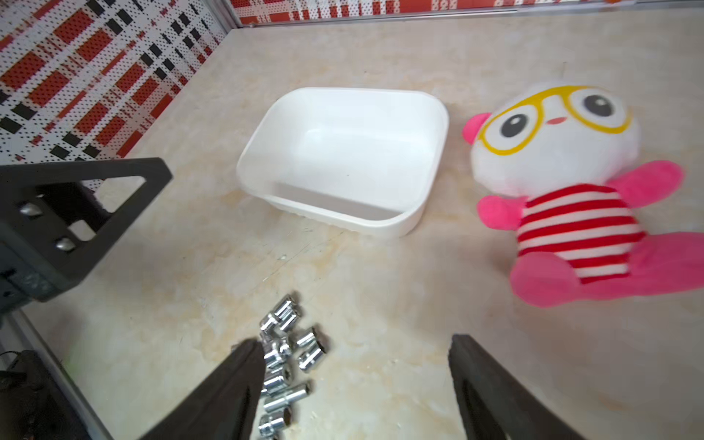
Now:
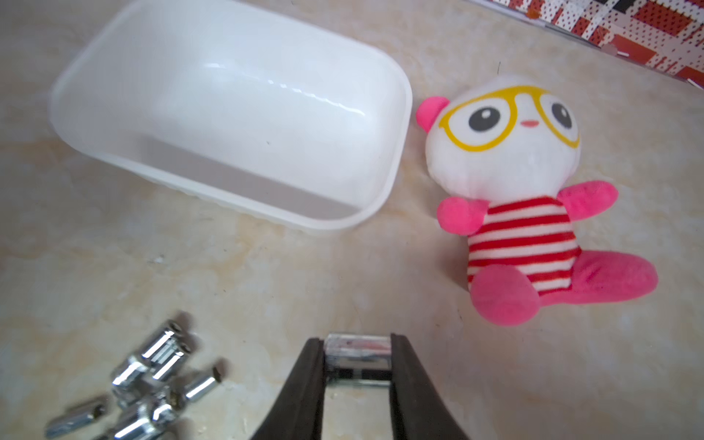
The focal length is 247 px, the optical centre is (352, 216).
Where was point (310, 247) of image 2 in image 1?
[377, 248]
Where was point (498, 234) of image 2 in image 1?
[535, 224]
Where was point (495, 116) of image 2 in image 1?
[524, 121]
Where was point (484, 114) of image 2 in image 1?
[514, 122]
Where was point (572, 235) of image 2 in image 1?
[628, 220]
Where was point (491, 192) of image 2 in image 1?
[528, 188]
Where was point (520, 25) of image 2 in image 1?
[598, 16]
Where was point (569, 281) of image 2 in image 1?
[625, 266]
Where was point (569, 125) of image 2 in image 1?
[608, 113]
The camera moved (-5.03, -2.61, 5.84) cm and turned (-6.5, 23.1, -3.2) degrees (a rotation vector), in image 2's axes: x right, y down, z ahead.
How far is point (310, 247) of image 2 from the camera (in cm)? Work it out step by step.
Match in image 1: (377, 248)
Lens distortion: small
With the camera's turn undone = (377, 248) rotated by (6.5, -23.1, 3.2) degrees = (274, 219)
Disparity in x = 274 − 310 = -36 px
Pixels from centre = 274 − 352 = -78 px
Depth = (focal length × move right − pixels from centre × move ahead) / disparity = (247 × (-5.03) − (-78) × 5.84) / (-36) = (-1242.41 − (-455.52)) / (-36) = -786.89 / (-36) = 21.9 cm
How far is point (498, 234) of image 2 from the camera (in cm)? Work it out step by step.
Match in image 1: (535, 224)
Lens distortion: small
With the camera's turn undone = (535, 224) rotated by (6.5, -23.1, 3.2) degrees = (411, 203)
Disparity in x = 411 − 498 = -87 px
Pixels from centre = 411 − 352 = 59 px
Depth = (focal length × move right − pixels from centre × move ahead) / disparity = (247 × (-5.03) − 59 × 5.84) / (-87) = (-1242.41 − 344.56) / (-87) = -1586.97 / (-87) = 18.2 cm
